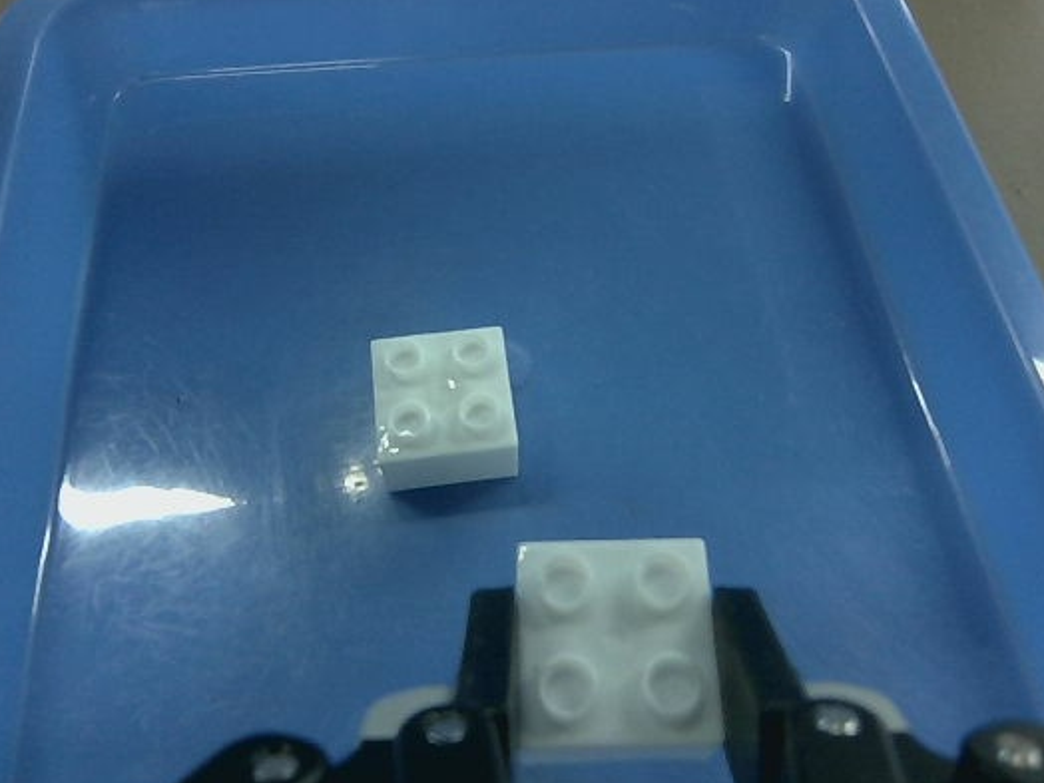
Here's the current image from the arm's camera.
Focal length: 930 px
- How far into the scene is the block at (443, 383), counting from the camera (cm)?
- Approx. 21.8 centimetres.
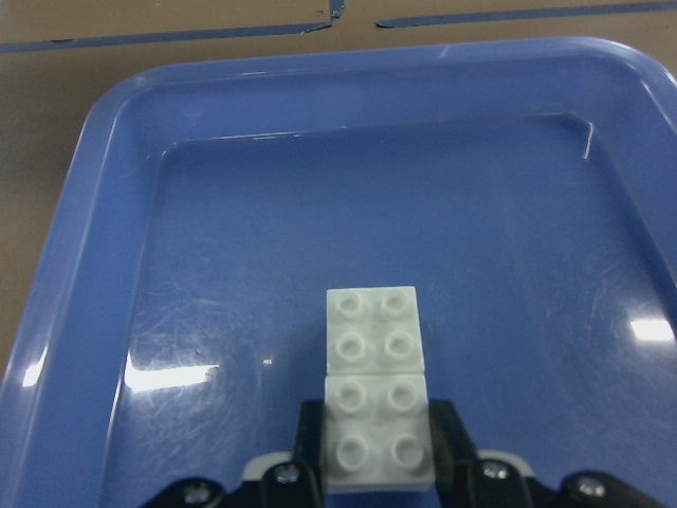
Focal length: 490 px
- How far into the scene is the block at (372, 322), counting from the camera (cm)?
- Approx. 17.0 centimetres.
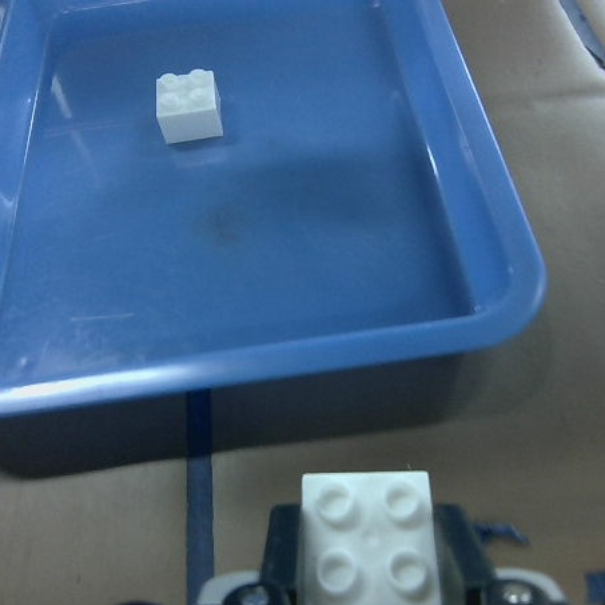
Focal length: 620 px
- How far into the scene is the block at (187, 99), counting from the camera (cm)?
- Approx. 33.3 centimetres.
